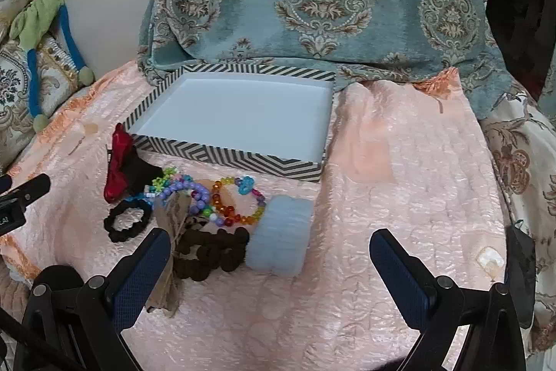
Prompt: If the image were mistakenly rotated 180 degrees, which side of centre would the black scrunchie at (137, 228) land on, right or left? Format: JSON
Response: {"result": "right"}

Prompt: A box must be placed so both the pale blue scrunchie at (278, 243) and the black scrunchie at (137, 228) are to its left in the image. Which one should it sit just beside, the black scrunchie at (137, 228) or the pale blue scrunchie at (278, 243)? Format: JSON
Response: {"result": "the pale blue scrunchie"}

